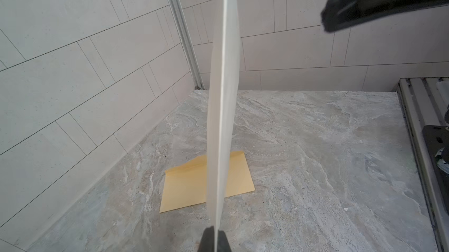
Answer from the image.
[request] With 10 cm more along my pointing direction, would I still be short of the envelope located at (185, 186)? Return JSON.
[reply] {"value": true}
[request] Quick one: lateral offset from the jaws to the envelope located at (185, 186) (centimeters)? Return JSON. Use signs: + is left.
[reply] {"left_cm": 5.9}
